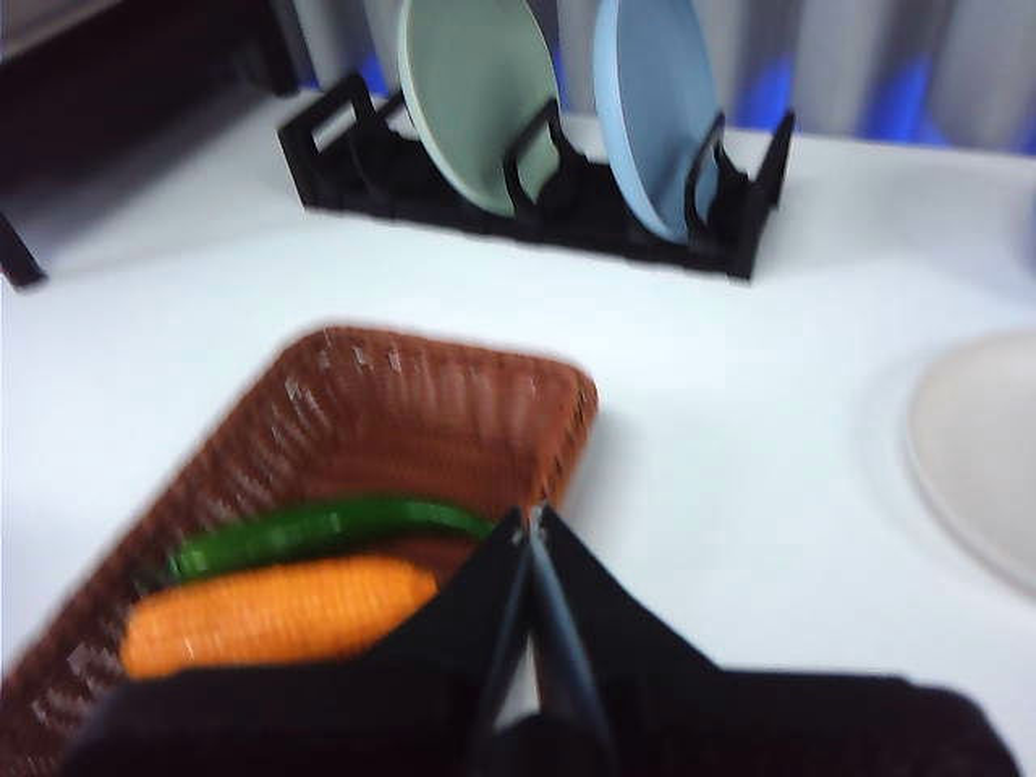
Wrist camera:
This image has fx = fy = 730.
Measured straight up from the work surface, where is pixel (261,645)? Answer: It's 5.8 cm up.
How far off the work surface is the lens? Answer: It's 35.2 cm up.
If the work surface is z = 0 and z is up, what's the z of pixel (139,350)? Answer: Its height is 0.0 cm.
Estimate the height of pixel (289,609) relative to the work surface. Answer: It's 6.1 cm up.
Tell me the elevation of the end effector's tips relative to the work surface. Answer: The drop is 23.9 cm.
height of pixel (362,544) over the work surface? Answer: It's 2.9 cm up.
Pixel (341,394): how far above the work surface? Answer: It's 3.2 cm up.
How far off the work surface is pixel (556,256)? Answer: It's 0.0 cm up.
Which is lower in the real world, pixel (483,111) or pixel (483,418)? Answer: It's pixel (483,418).
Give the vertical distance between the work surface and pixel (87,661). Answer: Its height is 4.6 cm.
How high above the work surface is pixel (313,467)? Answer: Its height is 1.5 cm.
